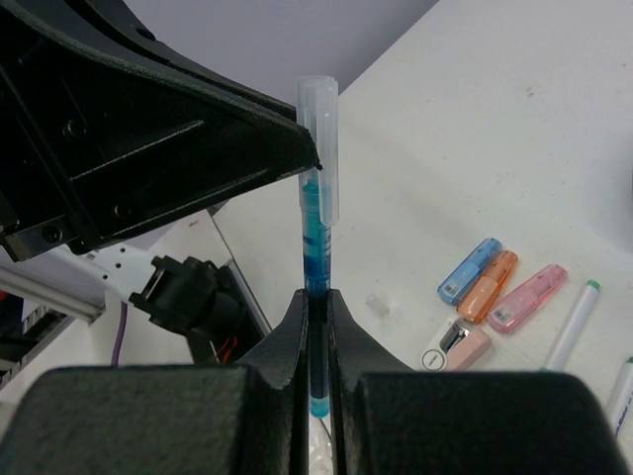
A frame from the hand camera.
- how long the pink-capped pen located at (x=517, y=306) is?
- 8.7 cm
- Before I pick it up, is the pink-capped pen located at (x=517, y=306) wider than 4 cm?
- no
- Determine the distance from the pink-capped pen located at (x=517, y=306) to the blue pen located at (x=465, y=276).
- 5.9 cm
